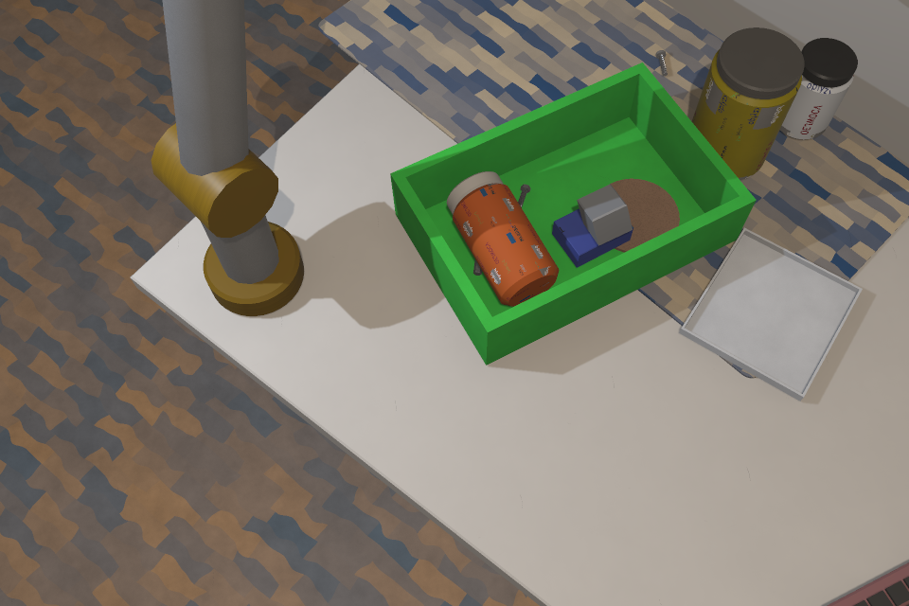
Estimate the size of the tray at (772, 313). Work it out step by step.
Physical span ≈ 13.1 cm
Endpoints: (712, 280), (831, 345)
Span in the image = √((831 - 712)² + (345 - 280)²) = 136 px
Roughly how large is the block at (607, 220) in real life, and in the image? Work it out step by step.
Physical span ≈ 4.9 cm
Endpoints: (594, 191), (615, 236)
Span in the image = √((615 - 594)² + (236 - 191)²) = 50 px
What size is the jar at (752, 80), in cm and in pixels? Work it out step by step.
Physical span ≈ 12.9 cm
Endpoints: (718, 153), (776, 31)
Span in the image = √((776 - 718)² + (153 - 31)²) = 135 px
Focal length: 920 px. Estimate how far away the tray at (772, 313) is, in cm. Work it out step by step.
Distance from the camera = focal length × physical span / span in the image = 920 × 13.1 / 136 = 88.6 cm
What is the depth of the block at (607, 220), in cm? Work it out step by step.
Distance from the camera = focal length × physical span / span in the image = 920 × 4.9 / 50 = 90.2 cm
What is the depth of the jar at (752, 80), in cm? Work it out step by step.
Distance from the camera = focal length × physical span / span in the image = 920 × 12.9 / 135 = 87.9 cm
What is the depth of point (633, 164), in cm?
100.7
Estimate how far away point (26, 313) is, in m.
1.976
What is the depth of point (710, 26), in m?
1.446
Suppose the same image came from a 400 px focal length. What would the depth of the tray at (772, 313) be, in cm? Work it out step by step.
Distance from the camera = focal length × physical span / span in the image = 400 × 13.1 / 136 = 38.5 cm
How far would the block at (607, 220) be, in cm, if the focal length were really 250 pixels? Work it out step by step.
Distance from the camera = focal length × physical span / span in the image = 250 × 4.9 / 50 = 24.5 cm
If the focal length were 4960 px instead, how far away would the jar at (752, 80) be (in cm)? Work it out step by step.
Distance from the camera = focal length × physical span / span in the image = 4960 × 12.9 / 135 = 474.0 cm
